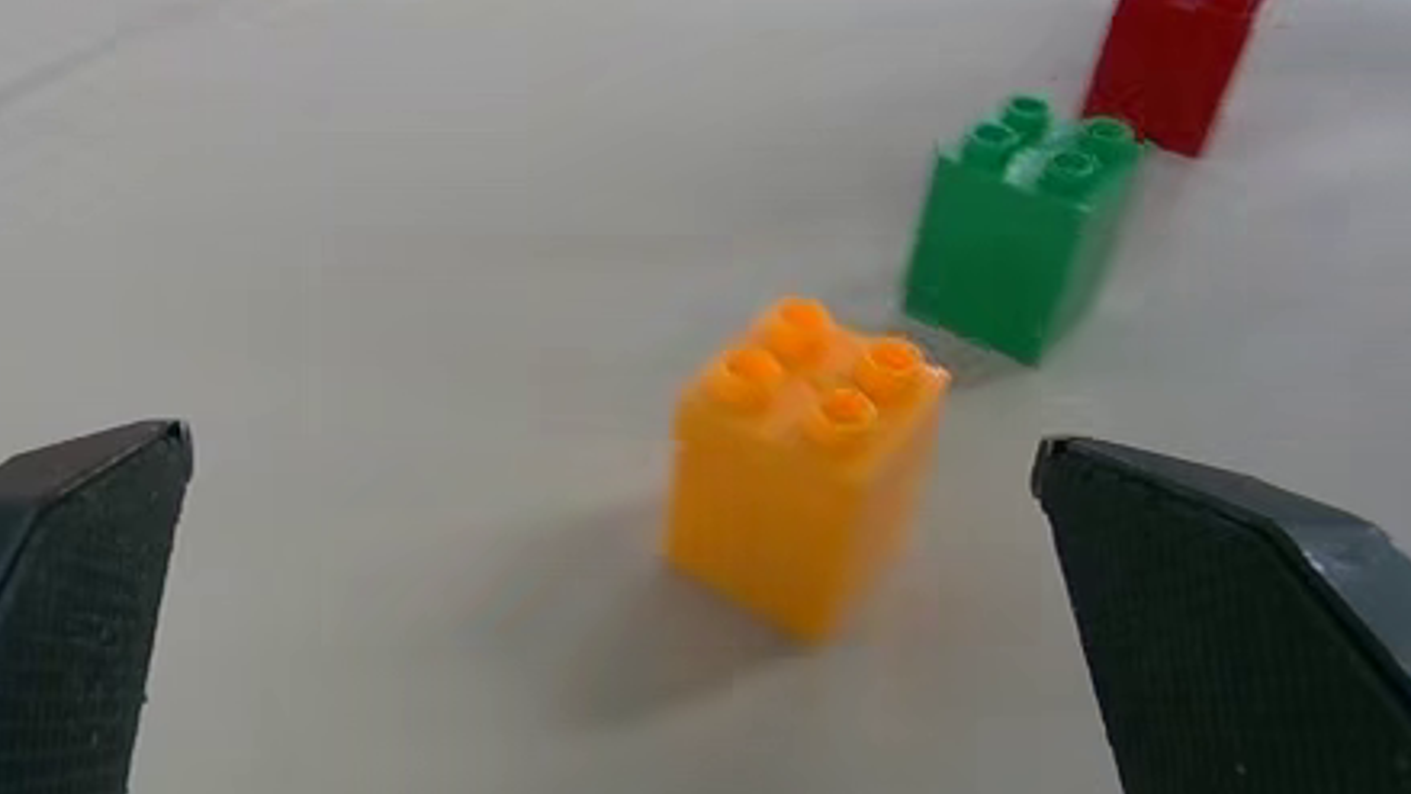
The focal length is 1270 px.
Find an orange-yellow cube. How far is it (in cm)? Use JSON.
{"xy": [808, 422], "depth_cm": 18.6}
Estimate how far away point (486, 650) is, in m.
0.199
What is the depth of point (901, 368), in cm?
19.6
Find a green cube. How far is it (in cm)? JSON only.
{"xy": [1023, 213], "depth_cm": 24.2}
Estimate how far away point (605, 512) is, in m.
0.222
